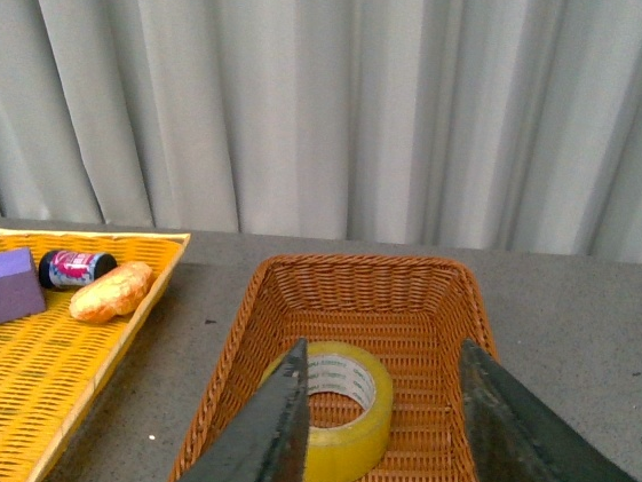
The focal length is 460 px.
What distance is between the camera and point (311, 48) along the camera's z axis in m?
0.565

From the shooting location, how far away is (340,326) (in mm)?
508

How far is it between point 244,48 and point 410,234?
0.351 metres

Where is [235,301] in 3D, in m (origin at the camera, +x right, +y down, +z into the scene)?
(-0.107, 0.076, 0.575)

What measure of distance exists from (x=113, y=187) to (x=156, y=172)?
0.068m

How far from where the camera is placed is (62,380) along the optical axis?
0.455 m

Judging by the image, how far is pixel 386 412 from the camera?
13.93 inches

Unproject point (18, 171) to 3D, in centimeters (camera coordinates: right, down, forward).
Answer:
(-48.0, -11.1, 73.7)

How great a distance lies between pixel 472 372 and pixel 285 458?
40 mm

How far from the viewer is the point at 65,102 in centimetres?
66.0

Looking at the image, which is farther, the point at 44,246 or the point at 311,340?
the point at 44,246

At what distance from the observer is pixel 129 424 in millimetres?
417

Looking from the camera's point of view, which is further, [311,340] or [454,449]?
[311,340]

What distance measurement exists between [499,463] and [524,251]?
67.8cm

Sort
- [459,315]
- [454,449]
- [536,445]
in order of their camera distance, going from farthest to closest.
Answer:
1. [459,315]
2. [454,449]
3. [536,445]

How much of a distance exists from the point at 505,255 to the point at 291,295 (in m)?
0.337

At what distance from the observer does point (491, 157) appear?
2.020 feet

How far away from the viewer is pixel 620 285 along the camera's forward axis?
0.590 metres

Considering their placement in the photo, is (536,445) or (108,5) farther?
(108,5)

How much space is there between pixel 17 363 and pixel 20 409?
0.070m

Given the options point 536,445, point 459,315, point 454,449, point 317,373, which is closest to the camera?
point 536,445

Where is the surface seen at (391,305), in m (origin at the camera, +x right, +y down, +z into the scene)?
(0.083, 0.075, 0.530)

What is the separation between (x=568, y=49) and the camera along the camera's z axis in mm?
563
